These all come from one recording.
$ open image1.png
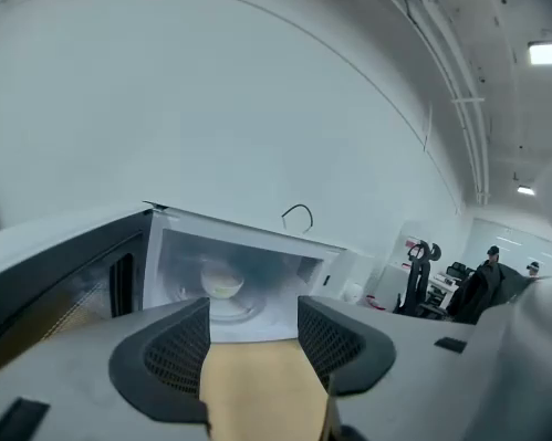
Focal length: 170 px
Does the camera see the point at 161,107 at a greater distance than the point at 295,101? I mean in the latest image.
no
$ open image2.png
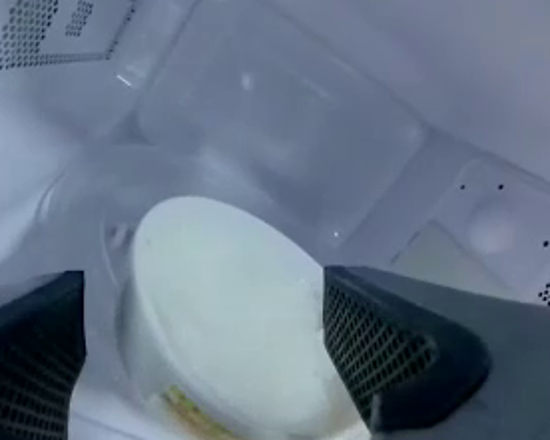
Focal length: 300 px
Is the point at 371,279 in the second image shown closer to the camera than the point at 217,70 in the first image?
yes
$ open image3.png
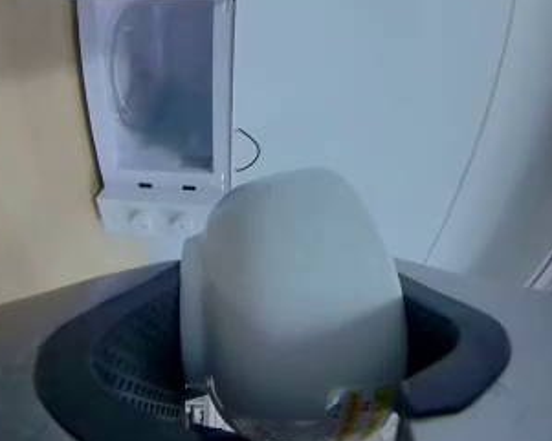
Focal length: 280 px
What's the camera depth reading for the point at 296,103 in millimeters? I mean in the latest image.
886 millimeters
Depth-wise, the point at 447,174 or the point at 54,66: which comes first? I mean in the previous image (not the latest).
the point at 54,66
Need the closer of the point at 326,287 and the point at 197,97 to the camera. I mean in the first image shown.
the point at 326,287
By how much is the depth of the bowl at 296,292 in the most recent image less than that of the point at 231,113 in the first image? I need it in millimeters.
542 millimeters
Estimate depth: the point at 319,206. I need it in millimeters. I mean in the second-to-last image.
345 millimeters
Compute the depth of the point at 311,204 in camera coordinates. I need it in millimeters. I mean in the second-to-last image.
342 millimeters
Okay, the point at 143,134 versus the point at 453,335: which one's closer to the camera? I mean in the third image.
the point at 453,335
